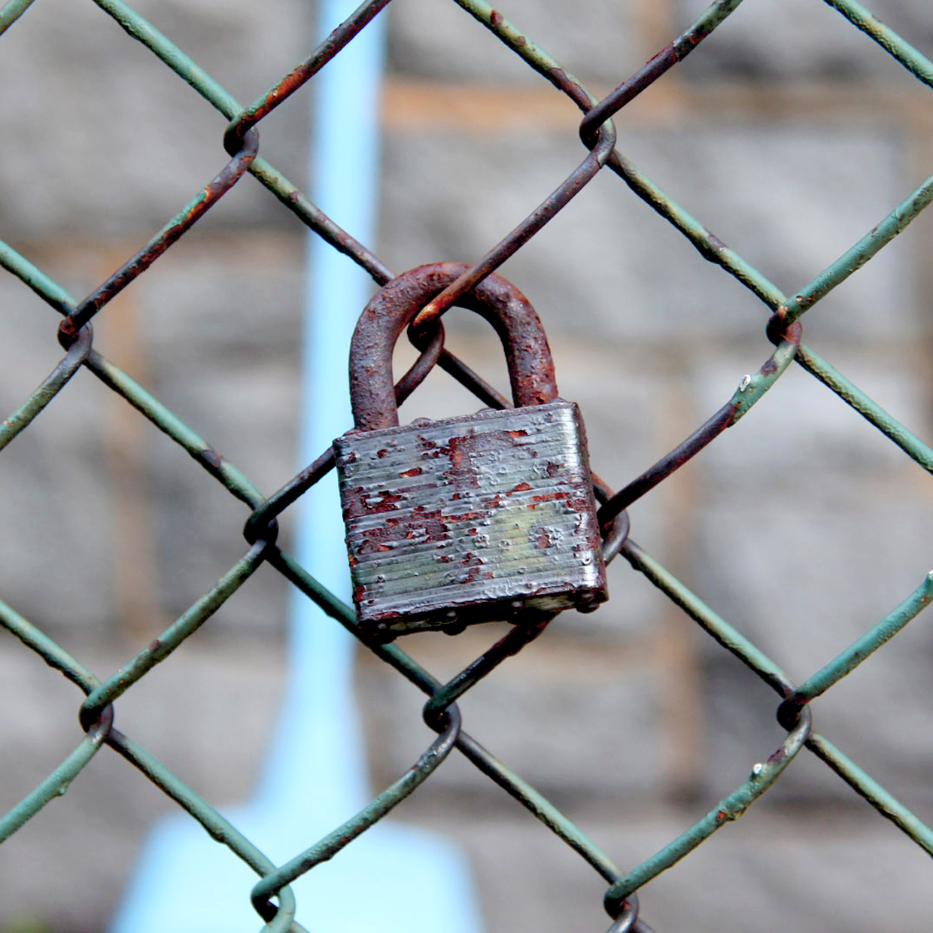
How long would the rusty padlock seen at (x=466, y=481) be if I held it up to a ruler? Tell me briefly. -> It measures roughly 62 mm.
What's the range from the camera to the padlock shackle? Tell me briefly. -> About 280 mm from the camera.
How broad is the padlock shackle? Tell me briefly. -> About 35 mm across.
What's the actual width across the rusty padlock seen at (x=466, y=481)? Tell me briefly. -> Something like 43 mm.
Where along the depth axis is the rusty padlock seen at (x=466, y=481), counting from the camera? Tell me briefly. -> Estimated at 271 mm.
